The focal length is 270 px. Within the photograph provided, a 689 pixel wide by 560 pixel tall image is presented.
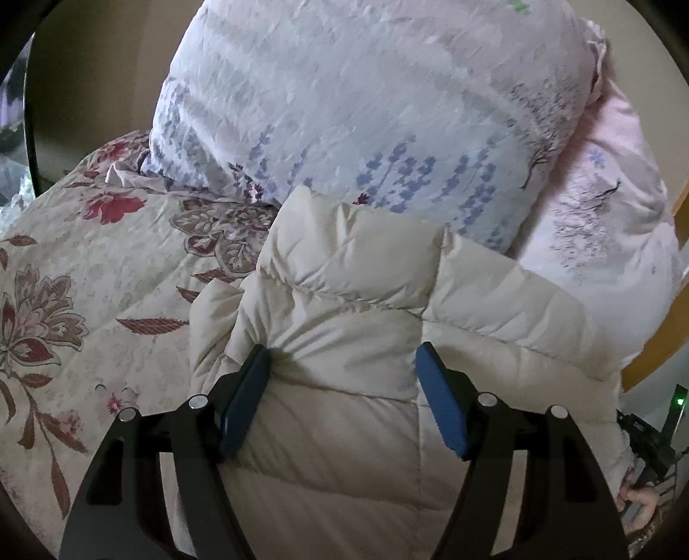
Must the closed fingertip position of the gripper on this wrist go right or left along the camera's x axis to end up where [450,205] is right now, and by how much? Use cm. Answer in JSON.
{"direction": "right", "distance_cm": 8.4}

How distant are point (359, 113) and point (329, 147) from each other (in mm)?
33

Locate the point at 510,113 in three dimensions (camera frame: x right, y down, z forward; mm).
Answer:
(126, -126, 141)

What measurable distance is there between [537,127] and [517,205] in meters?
0.074

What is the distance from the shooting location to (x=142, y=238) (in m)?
0.161

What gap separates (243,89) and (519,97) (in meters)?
0.210

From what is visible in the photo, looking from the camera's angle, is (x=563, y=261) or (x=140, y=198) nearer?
(x=140, y=198)

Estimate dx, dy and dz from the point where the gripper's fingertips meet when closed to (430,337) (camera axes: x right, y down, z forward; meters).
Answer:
(0.046, -0.005, 0.002)

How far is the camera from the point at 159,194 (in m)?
0.191

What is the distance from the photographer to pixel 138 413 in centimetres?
6.2

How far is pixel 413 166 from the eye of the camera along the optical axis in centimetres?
17.5

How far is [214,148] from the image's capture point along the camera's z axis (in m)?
0.177

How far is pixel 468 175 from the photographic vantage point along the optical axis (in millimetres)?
173

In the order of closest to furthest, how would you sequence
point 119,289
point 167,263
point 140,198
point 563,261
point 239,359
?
point 239,359, point 119,289, point 167,263, point 140,198, point 563,261

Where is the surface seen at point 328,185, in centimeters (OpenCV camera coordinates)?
(-1.1, -7.1, 18.9)

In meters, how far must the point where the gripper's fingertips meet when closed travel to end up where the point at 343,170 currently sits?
0.126

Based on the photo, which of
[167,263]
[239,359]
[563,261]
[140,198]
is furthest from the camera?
[563,261]

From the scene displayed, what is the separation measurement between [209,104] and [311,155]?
0.096m

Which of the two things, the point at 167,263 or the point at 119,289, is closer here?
the point at 119,289

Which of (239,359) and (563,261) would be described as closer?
(239,359)

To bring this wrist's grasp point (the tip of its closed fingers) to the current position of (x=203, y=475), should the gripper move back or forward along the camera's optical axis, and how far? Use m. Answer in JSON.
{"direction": "back", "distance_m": 0.087}

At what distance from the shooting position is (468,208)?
7.47 inches

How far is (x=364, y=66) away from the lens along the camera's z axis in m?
0.135

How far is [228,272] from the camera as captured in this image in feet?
0.570

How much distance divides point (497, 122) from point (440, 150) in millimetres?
54

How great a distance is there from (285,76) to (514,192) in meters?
0.199

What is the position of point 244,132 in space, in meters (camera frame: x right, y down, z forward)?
(-0.075, -0.112, 0.168)
